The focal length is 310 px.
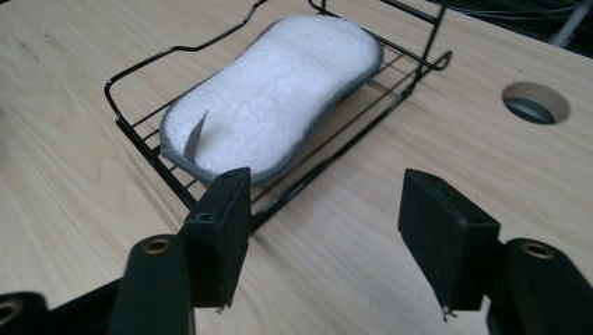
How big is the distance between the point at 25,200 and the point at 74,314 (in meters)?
0.219

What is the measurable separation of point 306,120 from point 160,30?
24.7 cm

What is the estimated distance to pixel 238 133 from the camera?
0.174 m

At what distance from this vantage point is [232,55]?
0.973ft

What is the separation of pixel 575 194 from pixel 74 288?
0.321 m

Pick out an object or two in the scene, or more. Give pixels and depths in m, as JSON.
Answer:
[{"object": "sponge", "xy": [273, 95], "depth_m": 0.183}]

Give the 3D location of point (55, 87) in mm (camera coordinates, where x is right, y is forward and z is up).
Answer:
(-228, 286, 76)

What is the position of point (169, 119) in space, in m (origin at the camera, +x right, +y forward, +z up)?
(-0.076, 0.183, 0.029)

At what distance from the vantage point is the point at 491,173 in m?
0.209

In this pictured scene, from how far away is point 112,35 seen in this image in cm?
32.8

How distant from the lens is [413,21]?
12.27 inches

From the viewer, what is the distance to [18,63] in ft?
1.016

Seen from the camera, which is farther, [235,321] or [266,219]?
[266,219]

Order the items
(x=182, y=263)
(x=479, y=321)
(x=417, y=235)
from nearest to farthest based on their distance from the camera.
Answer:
(x=182, y=263) < (x=417, y=235) < (x=479, y=321)

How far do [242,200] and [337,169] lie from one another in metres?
0.137

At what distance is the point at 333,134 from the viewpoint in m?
0.236

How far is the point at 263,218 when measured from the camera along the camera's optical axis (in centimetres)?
20.0

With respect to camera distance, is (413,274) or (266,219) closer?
(413,274)
